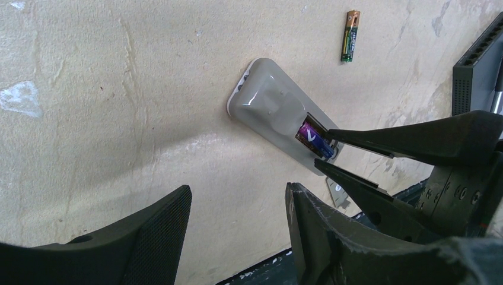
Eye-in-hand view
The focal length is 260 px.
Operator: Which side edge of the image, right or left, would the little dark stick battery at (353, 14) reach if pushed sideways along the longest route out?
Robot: left
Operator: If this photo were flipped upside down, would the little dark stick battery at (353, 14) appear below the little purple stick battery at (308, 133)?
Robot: yes
